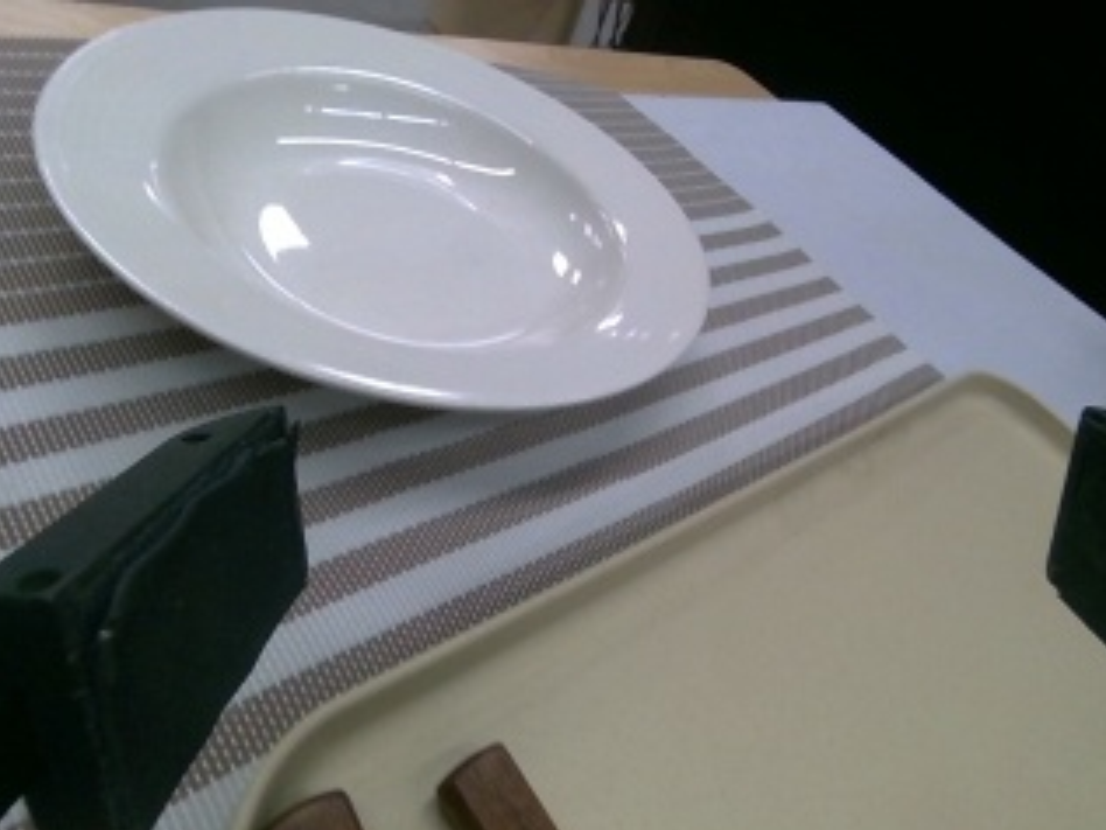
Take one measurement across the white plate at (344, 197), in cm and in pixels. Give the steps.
True span ≈ 20.1 cm
Edges: (39, 99), (703, 321)
Span in pixels = sqrt((703 - 39)^2 + (321 - 99)^2) = 700 px
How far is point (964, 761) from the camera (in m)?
0.211
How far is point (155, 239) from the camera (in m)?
0.192
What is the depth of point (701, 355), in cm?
30.3
